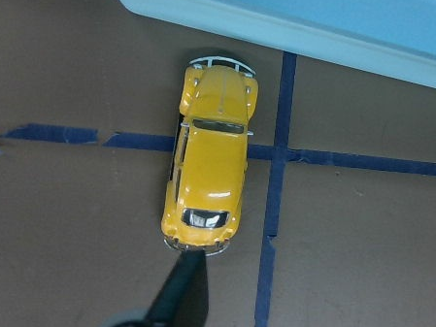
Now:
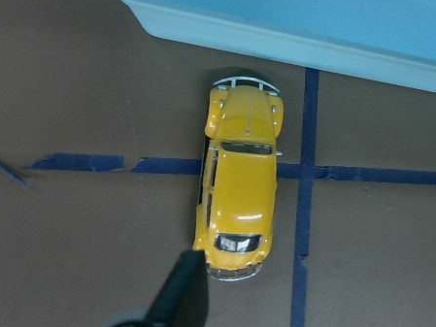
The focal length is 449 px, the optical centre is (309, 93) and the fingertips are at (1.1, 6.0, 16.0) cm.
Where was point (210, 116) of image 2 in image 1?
[184, 94]
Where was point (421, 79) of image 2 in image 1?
[399, 68]
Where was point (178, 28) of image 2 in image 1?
[156, 5]
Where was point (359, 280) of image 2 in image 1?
[327, 263]
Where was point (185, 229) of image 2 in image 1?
[155, 204]
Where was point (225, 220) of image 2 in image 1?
[194, 196]
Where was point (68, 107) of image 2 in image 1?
[44, 78]
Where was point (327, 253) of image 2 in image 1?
[296, 235]
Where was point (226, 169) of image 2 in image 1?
[197, 146]
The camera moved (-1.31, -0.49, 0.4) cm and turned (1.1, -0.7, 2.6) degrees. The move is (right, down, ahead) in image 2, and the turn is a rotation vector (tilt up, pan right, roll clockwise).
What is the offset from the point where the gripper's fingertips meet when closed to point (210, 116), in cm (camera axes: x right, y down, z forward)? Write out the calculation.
Match in image 1: (184, 94)
Lens distortion: small
Without the rotation = (184, 94) rotated by (-1.1, 0.7, -2.6) degrees = (190, 108)
Shift in x = 190 − 210 = -20 px
Pixels from centre = 190 − 309 = -119 px
Depth = (focal length × move right − pixels from centre × move ahead) ÷ shift = (449 × (-1.31) − (-119) × 0.4) ÷ (-20) = (-588.19 − (-47.6)) ÷ (-20) = -540.59 ÷ (-20) = 27.0 cm
Right of the camera = (x − centre x) × depth ÷ focal length = (210 − 309) × 27.0 ÷ 449 = -6.0 cm
Down from the camera = (y − centre y) × depth ÷ focal length = (116 − 93) × 27.0 ÷ 449 = 1.4 cm
From the fingertips = (right, down, depth) − fingertips = (-6.0, 1.4, 27.0) − (1.1, 6.0, 16.0) = (-7.1, -4.6, 11.0) cm
Between the fingers? no
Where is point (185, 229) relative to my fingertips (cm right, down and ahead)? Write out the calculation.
Match in image 1: (155, 204)
Lens distortion: small
Without the rotation = (155, 204) rotated by (-1.1, 0.7, -2.6) degrees = (166, 219)
Shift in x = 166 − 185 = -19 px
Pixels from centre = 166 − 309 = -143 px
Depth = (focal length × move right − pixels from centre × move ahead) ÷ shift = (449 × (-1.31) − (-143) × 0.4) ÷ (-19) = (-588.19 − (-57.2)) ÷ (-19) = -530.99 ÷ (-19) = 27.9 cm
Right of the camera = (x − centre x) × depth ÷ focal length = (185 − 309) × 27.9 ÷ 449 = -7.7 cm
Down from the camera = (y − centre y) × depth ÷ focal length = (229 − 93) × 27.9 ÷ 449 = 8.5 cm
From the fingertips = (right, down, depth) − fingertips = (-7.7, 8.5, 27.9) − (1.1, 6.0, 16.0) = (-8.8, 2.5, 11.9) cm
Between the fingers? no
